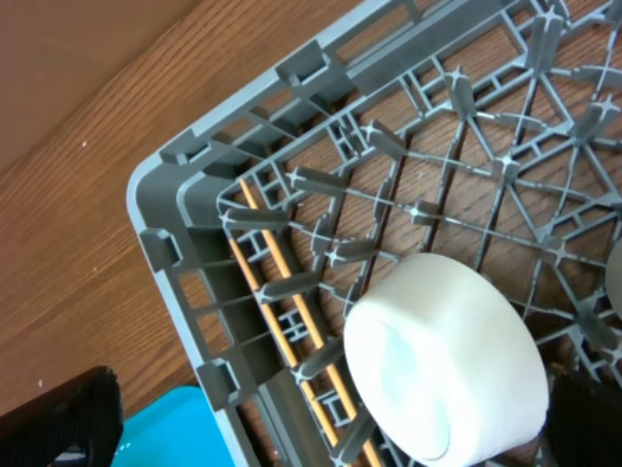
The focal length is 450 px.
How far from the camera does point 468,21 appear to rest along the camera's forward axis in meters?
0.283

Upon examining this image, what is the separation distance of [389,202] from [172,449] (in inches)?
11.68

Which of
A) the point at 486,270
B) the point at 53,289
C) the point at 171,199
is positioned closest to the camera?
the point at 486,270

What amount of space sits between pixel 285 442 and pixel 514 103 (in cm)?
27.5

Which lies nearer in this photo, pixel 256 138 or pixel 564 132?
pixel 564 132

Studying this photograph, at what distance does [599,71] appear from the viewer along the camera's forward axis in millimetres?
259

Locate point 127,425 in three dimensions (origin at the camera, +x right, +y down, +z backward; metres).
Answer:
(-0.169, 0.178, -0.425)

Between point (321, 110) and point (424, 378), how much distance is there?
193mm

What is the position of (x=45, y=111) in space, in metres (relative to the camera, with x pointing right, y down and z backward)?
(-0.256, -0.118, -0.444)

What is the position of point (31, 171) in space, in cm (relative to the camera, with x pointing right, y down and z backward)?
(-29.4, -6.5, -48.6)

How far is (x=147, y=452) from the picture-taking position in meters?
0.424

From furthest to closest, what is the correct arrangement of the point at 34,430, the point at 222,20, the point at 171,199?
the point at 222,20 > the point at 171,199 > the point at 34,430

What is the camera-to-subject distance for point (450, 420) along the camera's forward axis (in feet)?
0.679

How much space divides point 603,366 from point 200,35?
401 millimetres

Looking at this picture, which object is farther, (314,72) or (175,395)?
(175,395)

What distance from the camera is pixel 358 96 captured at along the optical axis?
33.0cm

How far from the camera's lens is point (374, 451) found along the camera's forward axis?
1.036 feet

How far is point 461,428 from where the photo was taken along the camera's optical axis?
0.672 ft

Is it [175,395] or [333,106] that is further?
[175,395]

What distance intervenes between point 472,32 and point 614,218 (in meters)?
0.152

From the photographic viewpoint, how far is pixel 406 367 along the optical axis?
0.725 feet

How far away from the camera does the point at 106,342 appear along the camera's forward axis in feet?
1.467

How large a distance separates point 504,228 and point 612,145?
0.268 feet
